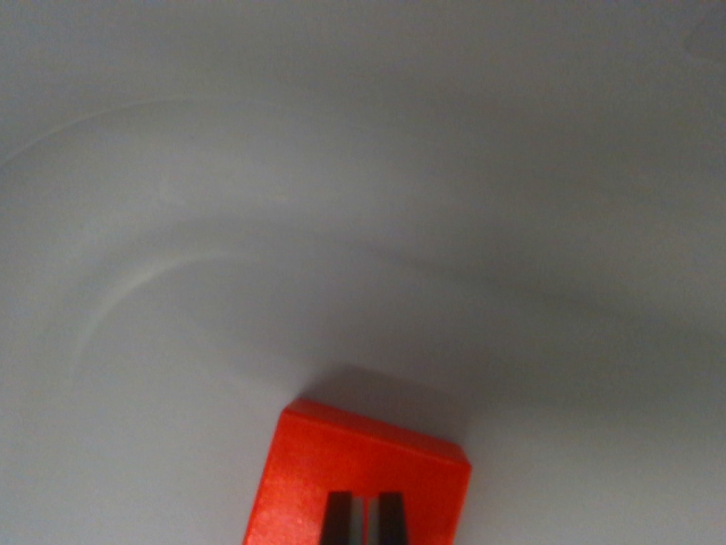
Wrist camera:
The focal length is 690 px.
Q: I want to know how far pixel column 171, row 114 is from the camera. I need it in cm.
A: Roughly 17.1 centimetres.
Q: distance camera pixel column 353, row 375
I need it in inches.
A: It's 6.9 inches away.
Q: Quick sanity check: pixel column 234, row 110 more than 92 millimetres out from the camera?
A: Yes.
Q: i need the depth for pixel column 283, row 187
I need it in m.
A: About 0.173 metres from the camera.
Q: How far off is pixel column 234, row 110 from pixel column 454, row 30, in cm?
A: approx 5.7 centimetres
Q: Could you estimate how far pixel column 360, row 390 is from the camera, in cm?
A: Around 17.4 centimetres.
